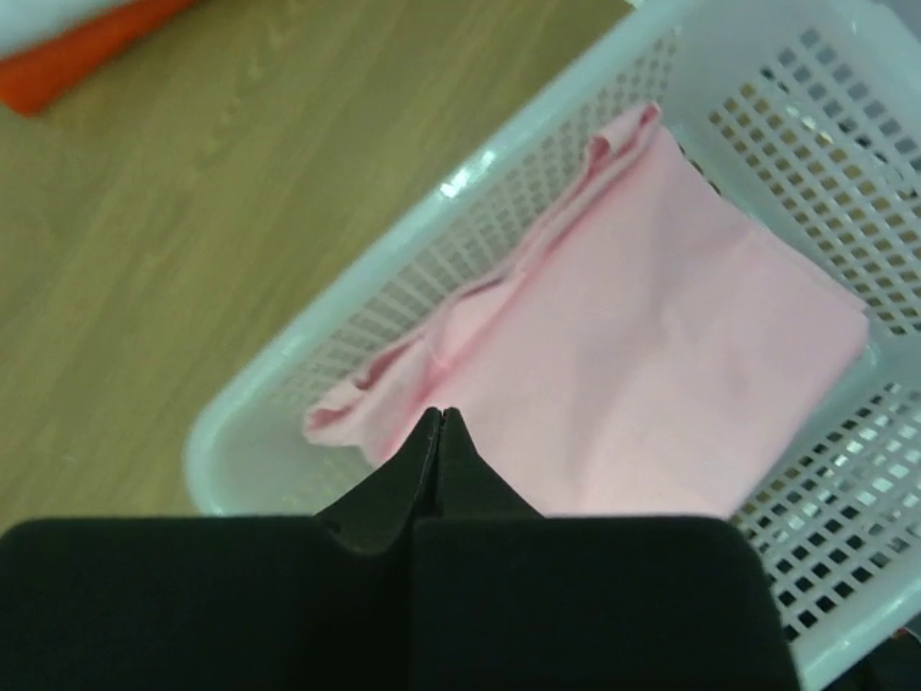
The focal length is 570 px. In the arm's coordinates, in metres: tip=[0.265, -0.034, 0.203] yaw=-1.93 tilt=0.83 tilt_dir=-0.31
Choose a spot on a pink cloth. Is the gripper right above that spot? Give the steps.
Pink cloth: pixel (635, 366)
Where the gripper would land: (469, 374)
Error right in the picture ~ 0.091 m
Error up in the picture ~ 0.003 m
Picture right, in the arm's axes = (cos(yaw), sin(yaw)) = (cos(-1.93), sin(-1.93)) = (-0.352, -0.936)
Picture up, in the arm's axes = (-sin(yaw), cos(yaw)) = (0.936, -0.352)
Move = error right * picture right + error up * picture up = 0.091 * (-0.352, -0.936) + 0.003 * (0.936, -0.352) = (-0.029, -0.086) m
Target = tip + move = (0.265, -0.034) + (-0.029, -0.086) = (0.236, -0.120) m
Length of the move = sqrt((-0.029)**2 + (-0.086)**2) = 0.091 m
Lined up (within 0.02 m)? 0.091 >= 0.02, so no
